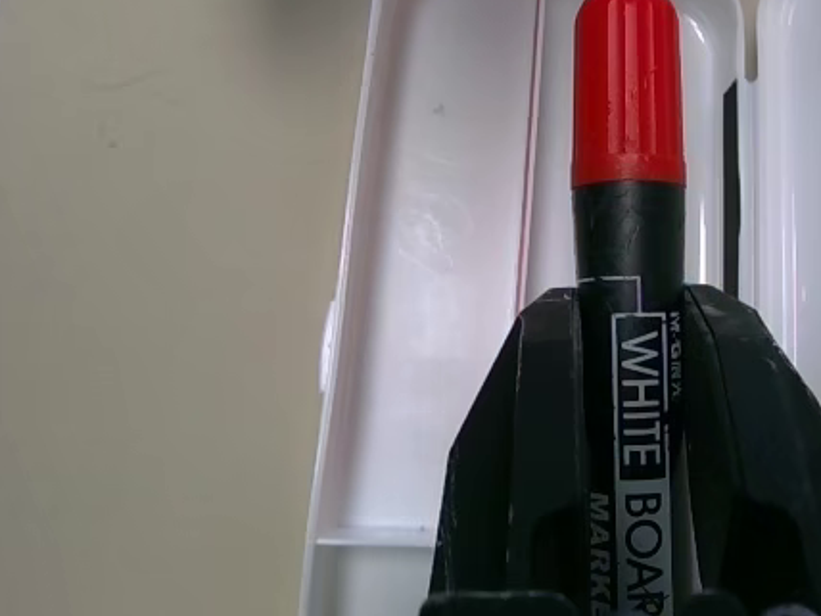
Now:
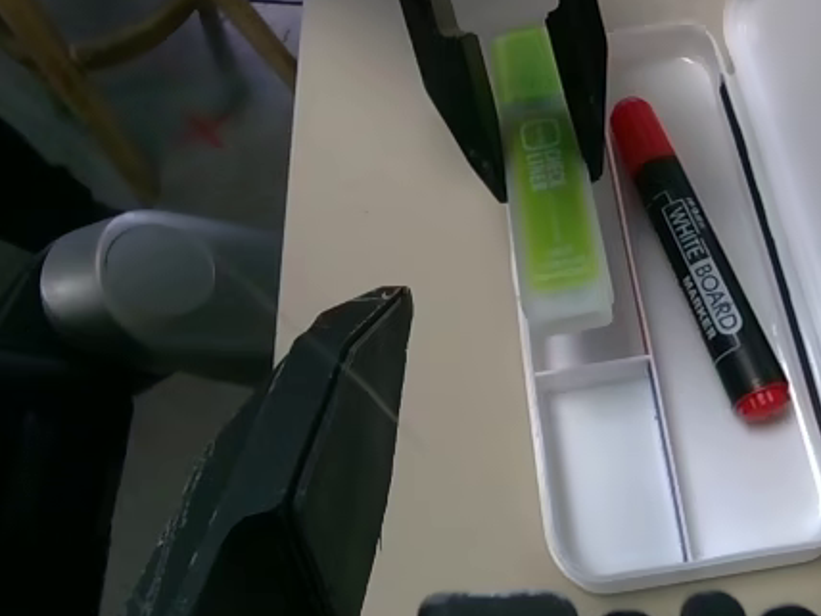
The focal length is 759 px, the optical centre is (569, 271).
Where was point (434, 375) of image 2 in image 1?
[168, 471]
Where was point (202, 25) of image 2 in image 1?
out of view
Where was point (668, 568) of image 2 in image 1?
out of view
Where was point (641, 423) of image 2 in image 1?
out of view
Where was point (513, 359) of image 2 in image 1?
[300, 470]
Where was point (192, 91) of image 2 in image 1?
out of view
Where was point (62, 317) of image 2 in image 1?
out of view
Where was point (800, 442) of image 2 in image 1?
out of view
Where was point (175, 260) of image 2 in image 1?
out of view
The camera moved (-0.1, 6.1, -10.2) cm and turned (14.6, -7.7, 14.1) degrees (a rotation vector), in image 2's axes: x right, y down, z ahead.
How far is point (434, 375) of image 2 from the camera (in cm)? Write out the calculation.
Same point in image 1: (168, 471)
Lens distortion: small
Without the rotation = (168, 471) rotated by (-14.6, 7.7, -14.1) degrees = (338, 767)
Shift in y = 767 - 375 = 392 px
Pixels from centre = 767 - 271 = 496 px
Depth = (focal length · move down - pixels from centre · move ahead) / shift = (759 · 6.1 - 496 · (-10.2)) / 392 = (4629.9 - (-5059.2)) / 392 = 9689.1 / 392 = 24.7 cm
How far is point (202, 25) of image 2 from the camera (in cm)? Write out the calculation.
Same point in image 1: out of view, so can't triangulate
Depth by eye ≈ 142.1 cm
